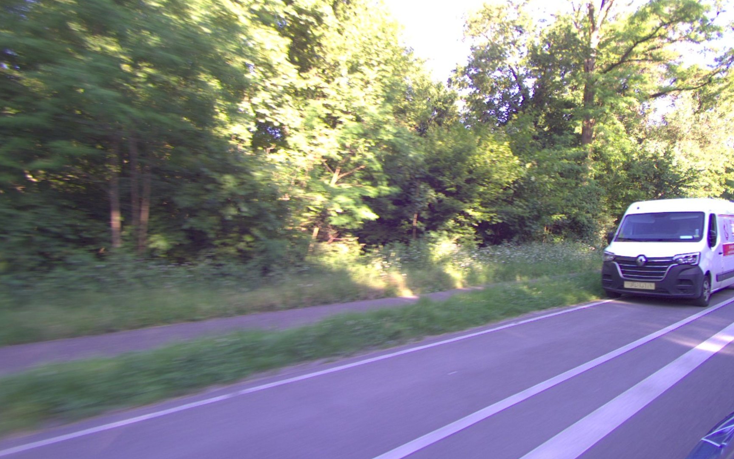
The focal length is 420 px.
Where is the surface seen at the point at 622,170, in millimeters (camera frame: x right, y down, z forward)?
(15258, -3395, 24939)

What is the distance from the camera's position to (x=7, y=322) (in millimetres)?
6486

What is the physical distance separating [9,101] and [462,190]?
1230 cm

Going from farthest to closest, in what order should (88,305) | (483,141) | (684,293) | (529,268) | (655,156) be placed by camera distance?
(655,156) > (483,141) > (529,268) > (684,293) > (88,305)

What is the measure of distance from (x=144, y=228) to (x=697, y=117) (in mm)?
46245

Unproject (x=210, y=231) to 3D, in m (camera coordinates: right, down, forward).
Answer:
(-3.55, 0.04, 9.67)

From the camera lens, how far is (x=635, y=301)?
917cm

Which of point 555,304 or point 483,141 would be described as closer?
point 555,304

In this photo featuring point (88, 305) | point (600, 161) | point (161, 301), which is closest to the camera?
point (88, 305)

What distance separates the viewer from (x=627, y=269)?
9.42 meters

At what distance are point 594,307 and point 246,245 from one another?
27.0 ft

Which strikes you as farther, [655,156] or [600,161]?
[655,156]

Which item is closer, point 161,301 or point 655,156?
point 161,301

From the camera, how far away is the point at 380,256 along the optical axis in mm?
12492

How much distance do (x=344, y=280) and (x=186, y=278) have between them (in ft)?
11.3

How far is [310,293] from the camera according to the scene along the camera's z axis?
9448 millimetres

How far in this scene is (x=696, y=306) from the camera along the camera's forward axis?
27.9 feet

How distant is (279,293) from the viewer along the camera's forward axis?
9.36m

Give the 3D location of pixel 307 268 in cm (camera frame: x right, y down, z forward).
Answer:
(-150, 93, 1066)

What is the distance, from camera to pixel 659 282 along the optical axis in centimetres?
887

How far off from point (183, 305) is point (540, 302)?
7.05 metres

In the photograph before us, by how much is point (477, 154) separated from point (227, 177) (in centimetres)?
910

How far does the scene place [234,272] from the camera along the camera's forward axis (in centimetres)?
949
